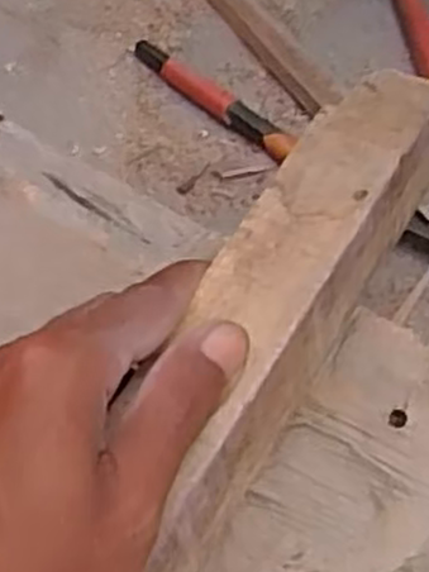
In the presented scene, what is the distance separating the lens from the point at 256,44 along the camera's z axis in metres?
0.490

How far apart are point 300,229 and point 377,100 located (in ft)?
0.197

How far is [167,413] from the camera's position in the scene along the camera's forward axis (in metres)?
0.263

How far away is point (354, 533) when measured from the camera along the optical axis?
12.66 inches

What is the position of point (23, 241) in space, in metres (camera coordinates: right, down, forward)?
(-0.076, -0.018, 0.383)

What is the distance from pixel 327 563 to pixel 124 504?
0.321 feet

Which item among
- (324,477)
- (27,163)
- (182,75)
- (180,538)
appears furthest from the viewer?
(182,75)

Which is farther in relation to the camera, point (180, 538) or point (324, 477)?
point (324, 477)

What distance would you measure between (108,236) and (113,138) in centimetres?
10.2

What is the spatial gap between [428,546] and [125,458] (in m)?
0.119

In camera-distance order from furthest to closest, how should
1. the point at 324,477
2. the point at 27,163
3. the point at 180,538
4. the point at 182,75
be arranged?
the point at 182,75 > the point at 27,163 > the point at 324,477 > the point at 180,538

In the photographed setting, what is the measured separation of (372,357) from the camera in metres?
0.349

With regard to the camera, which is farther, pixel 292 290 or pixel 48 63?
pixel 48 63

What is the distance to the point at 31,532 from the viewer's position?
232 millimetres

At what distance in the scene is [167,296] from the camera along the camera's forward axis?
0.288 meters

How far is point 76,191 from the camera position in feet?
1.301

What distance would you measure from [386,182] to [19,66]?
0.246 metres

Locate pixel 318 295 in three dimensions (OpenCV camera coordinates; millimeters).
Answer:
(32, 3, 302)

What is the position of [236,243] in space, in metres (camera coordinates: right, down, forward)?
(0.007, -0.014, 0.314)

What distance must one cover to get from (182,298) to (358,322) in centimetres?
9.0

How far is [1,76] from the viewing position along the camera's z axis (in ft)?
1.609

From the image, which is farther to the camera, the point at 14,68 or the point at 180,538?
the point at 14,68

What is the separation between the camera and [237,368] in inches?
11.26
